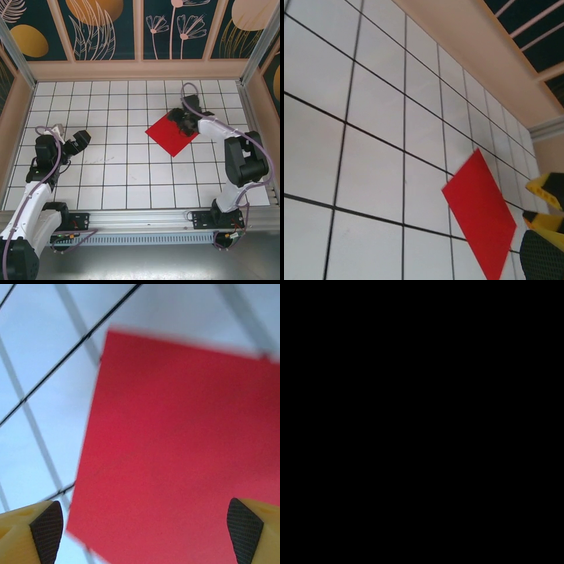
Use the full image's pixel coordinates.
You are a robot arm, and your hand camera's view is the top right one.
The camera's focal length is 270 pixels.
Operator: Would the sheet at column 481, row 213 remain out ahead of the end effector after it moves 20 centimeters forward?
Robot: yes
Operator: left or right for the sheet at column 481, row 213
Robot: right
